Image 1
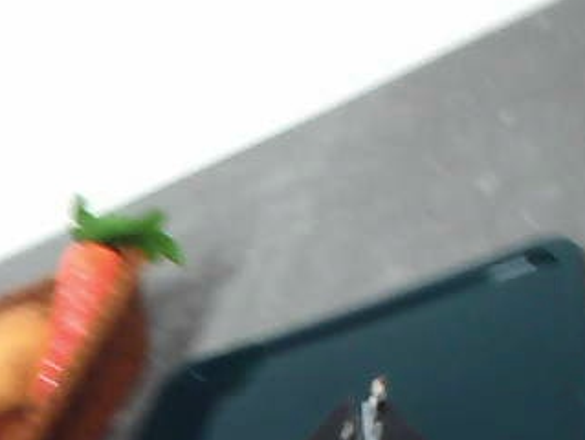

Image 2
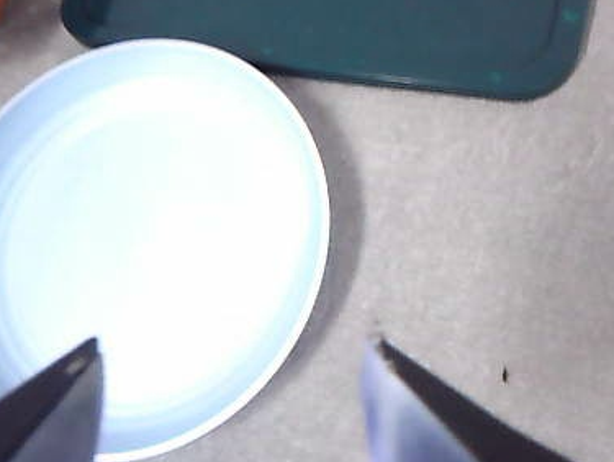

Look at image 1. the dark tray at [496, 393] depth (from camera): 352 mm
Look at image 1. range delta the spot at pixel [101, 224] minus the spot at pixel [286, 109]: -242 mm
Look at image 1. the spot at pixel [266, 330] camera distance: 512 mm
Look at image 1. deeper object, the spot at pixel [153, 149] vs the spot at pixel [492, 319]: The spot at pixel [153, 149]
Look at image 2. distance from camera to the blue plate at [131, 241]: 353 mm
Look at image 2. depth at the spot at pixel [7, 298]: 360 mm
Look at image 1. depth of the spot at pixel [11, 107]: 842 mm
